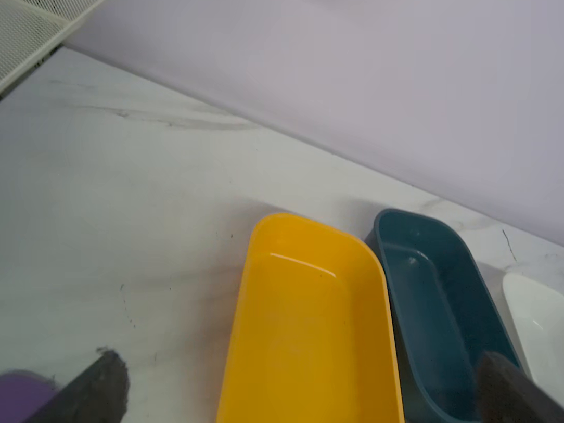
Input: Which sits closer to the camera, the spot at pixel <439, 8> or the spot at pixel <323, 129>, in this frame?
Output: the spot at pixel <439, 8>
Input: Roughly how far is the spot at pixel <304, 232> from the spot at pixel <439, 8> in the actual scene? [centimeters] A rough figure will do.
Output: 35 cm
Input: the spot at pixel <107, 302> vs the spot at pixel <513, 13>, which is further away
Output: the spot at pixel <513, 13>
Input: Compared with the spot at pixel <468, 69>, is the spot at pixel <199, 305> closer to the camera?
Output: yes
Input: What's the distance from my viewpoint to the spot at pixel <304, 232>? [centimeters] A rough figure will do.
Output: 42 cm
Input: Give the 3D distance separating the spot at pixel <199, 305> and the spot at pixel <468, 69>. [centimeters] A rough figure will do.
Output: 50 cm
